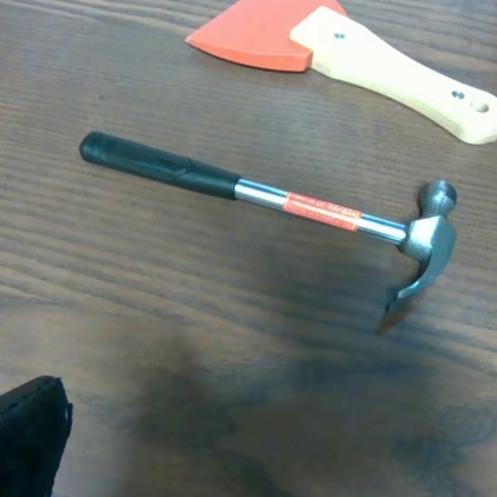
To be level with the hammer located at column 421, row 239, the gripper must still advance 10.7 cm.
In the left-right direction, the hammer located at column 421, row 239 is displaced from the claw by 5.8 cm to the right.
